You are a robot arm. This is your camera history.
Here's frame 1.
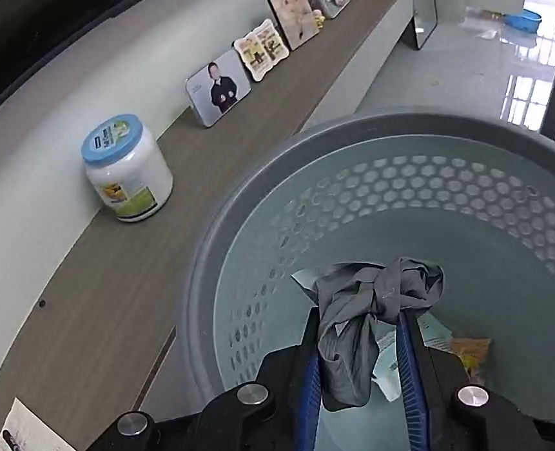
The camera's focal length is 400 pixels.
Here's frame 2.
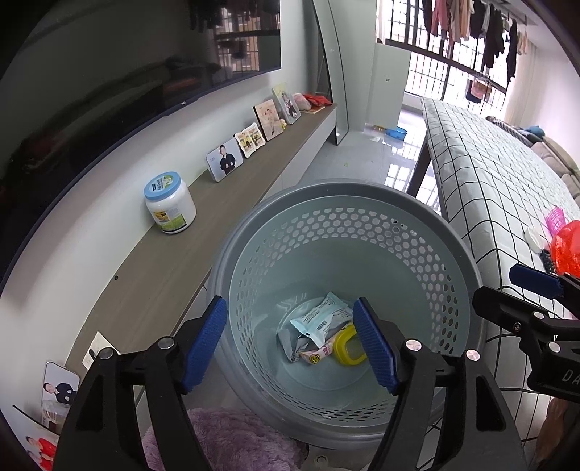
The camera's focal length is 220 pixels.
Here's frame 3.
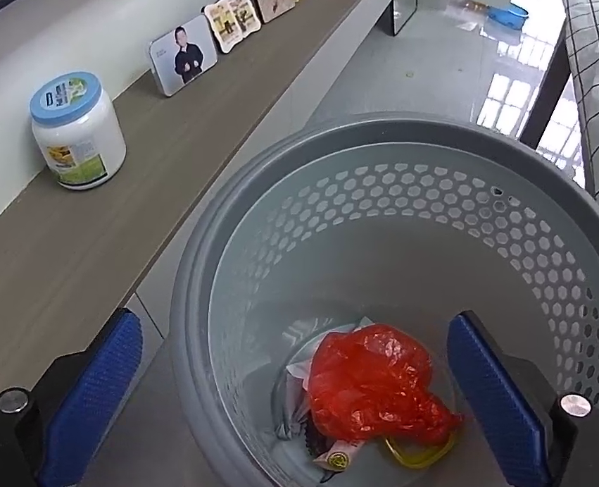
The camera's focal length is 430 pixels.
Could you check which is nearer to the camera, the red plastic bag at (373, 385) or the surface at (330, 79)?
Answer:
The red plastic bag at (373, 385).
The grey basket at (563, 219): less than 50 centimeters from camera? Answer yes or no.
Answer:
Yes.
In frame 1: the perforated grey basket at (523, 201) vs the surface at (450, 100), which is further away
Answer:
The surface at (450, 100).
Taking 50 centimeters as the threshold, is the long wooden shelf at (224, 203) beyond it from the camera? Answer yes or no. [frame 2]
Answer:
Yes.
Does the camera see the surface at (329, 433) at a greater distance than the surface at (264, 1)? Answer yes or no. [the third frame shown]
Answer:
No.
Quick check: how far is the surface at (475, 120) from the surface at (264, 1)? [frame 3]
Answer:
87.6 centimeters.
